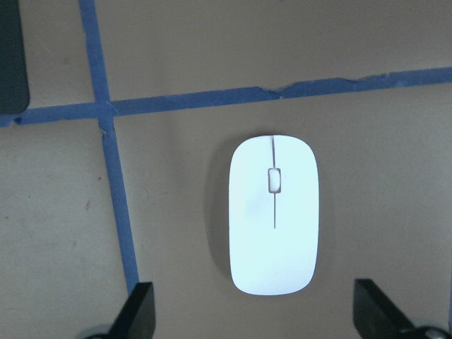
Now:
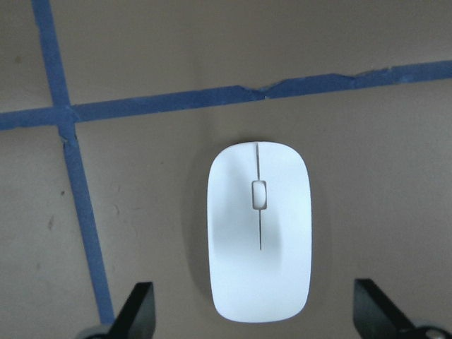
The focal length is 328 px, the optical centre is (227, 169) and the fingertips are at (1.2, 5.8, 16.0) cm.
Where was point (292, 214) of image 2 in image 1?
[302, 197]
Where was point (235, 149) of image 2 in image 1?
[254, 141]
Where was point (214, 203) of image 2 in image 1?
[235, 187]
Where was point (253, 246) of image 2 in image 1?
[267, 225]
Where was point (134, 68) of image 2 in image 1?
[167, 70]
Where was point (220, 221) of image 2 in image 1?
[240, 203]
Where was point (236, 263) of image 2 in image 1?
[253, 239]
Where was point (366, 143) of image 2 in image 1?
[367, 138]
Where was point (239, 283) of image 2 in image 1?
[254, 258]
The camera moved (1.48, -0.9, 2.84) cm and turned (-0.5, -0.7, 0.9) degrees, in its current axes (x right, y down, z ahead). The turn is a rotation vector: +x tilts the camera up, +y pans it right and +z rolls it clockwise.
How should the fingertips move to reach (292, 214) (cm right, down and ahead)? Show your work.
In image 1: (302, 197)
Lens distortion: small
With the camera's turn undone = (302, 197) rotated by (0.5, 0.7, -0.9) degrees = (307, 193)
Disparity in y = 193 − 214 = -21 px
Pixels from centre = 193 − 169 = 24 px
Depth = (focal length × move down − pixels from centre × move ahead) ÷ disparity = (328 × (-0.9) − 24 × 2.84) ÷ (-21) = (-295.2 − 68.16) ÷ (-21) = -363.36 ÷ (-21) = 17.3 cm
Right of the camera = (x − centre x) × depth ÷ focal length = (292 − 227) × 17.3 ÷ 328 = 3.4 cm
Down from the camera = (y − centre y) × depth ÷ focal length = (214 − 169) × 17.3 ÷ 328 = 2.4 cm
From the fingertips = (right, down, depth) − fingertips = (3.4, 2.4, 17.3) − (1.2, 5.8, 16.0) = (2.2, -3.4, 1.3) cm
Between the fingers? no
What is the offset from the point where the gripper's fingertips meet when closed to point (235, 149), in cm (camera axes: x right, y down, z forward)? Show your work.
In image 1: (254, 141)
Lens distortion: small
With the camera's turn undone = (254, 141) rotated by (0.5, 0.7, -0.9) degrees = (258, 138)
Disparity in x = 258 − 235 = 23 px
Pixels from centre = 258 − 227 = 31 px
Depth = (focal length × move right − pixels from centre × move ahead) ÷ disparity = (328 × 1.48 − 31 × 2.84) ÷ 23 = (485.44 − 88.04) ÷ 23 = 397.4 ÷ 23 = 17.3 cm
Right of the camera = (x − centre x) × depth ÷ focal length = (235 − 227) × 17.3 ÷ 328 = 0.4 cm
Down from the camera = (y − centre y) × depth ÷ focal length = (149 − 169) × 17.3 ÷ 328 = -1.1 cm
From the fingertips = (right, down, depth) − fingertips = (0.4, -1.1, 17.3) − (1.2, 5.8, 16.0) = (-0.8, -6.9, 1.3) cm
Between the fingers? no
